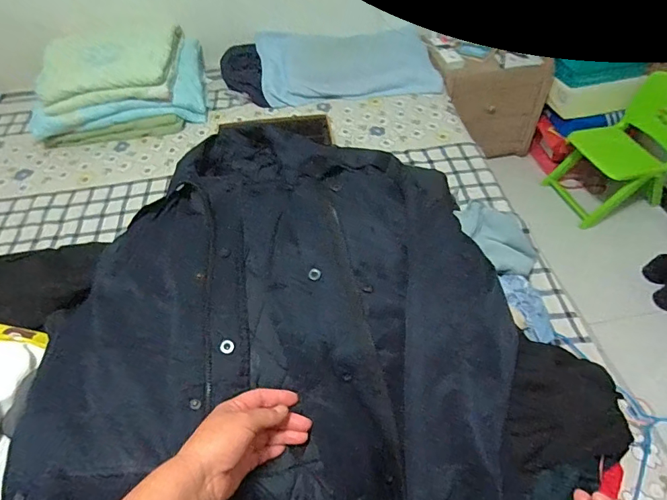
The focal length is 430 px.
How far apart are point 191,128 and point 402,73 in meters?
0.80

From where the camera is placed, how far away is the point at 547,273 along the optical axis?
105.6 cm

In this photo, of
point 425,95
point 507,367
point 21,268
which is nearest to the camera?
point 507,367

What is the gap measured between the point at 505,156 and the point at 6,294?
1.90 metres

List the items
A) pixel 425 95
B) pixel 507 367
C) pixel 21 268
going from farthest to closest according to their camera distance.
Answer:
pixel 425 95, pixel 21 268, pixel 507 367

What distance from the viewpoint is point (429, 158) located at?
1.35m

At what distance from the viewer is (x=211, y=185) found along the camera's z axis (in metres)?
0.64

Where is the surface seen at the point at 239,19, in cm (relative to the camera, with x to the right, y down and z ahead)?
(-38.8, -95.3, 178.6)

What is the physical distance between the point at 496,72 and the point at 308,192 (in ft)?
4.63

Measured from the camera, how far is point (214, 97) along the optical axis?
1.63 meters

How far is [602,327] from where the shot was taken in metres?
1.61

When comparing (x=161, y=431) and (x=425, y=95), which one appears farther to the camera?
(x=425, y=95)

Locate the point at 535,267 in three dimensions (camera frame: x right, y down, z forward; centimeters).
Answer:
(50.5, 4.5, 107.0)

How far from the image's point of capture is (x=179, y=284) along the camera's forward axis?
56.2cm

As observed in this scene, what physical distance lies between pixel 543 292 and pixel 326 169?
69.2 centimetres

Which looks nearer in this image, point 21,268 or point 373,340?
point 373,340

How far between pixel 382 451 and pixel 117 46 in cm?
153.7

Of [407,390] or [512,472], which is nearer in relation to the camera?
[407,390]

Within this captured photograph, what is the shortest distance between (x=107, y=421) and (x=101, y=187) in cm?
107.1

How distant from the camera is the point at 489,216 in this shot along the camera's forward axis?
3.328 feet

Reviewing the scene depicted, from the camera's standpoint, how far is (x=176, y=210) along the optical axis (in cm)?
65.8

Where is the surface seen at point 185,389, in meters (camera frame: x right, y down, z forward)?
(-0.164, 0.155, 0.479)

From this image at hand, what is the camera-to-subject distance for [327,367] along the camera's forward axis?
0.50 meters
